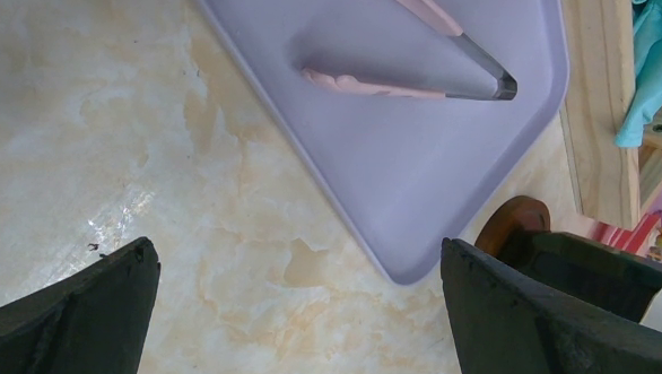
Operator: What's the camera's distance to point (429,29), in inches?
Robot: About 11.4 inches
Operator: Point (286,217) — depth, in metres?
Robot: About 0.266 metres
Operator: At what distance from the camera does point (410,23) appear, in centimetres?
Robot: About 27.8 centimetres
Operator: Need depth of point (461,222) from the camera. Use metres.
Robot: About 0.365 metres
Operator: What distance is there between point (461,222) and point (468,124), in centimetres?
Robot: About 7.2 centimetres
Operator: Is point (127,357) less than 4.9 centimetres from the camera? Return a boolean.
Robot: False
